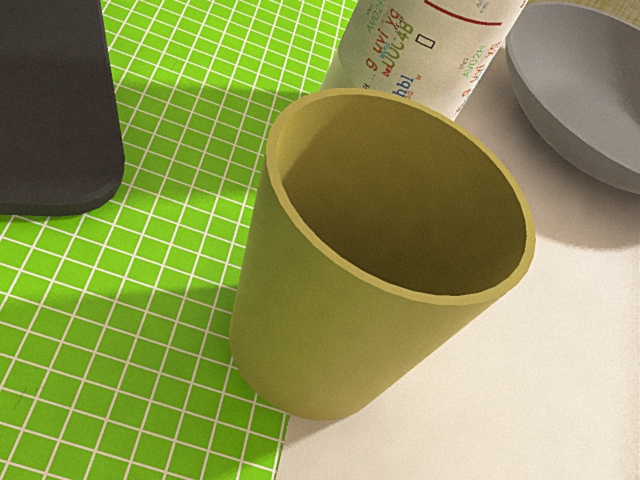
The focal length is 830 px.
[request] What's the depth to the cup at pixel x=383, y=221?
a) 29.2 cm b) 14.4 cm c) 59.3 cm
[reply] a) 29.2 cm
[request] What's the depth to the surface at x=409, y=193?
a) 28.3 cm b) 14.0 cm
[reply] a) 28.3 cm
[request] What's the depth to the surface at x=363, y=125?
a) 26.9 cm b) 53.7 cm
[reply] a) 26.9 cm
[request] What's the depth to the surface at x=277, y=258?
a) 38.5 cm b) 22.8 cm
[reply] b) 22.8 cm
[request] What's the depth to the surface at x=351, y=45?
a) 34.0 cm b) 16.4 cm
[reply] a) 34.0 cm
[request] What's the depth to the surface at x=415, y=346?
a) 33.0 cm b) 23.5 cm c) 16.7 cm
[reply] b) 23.5 cm
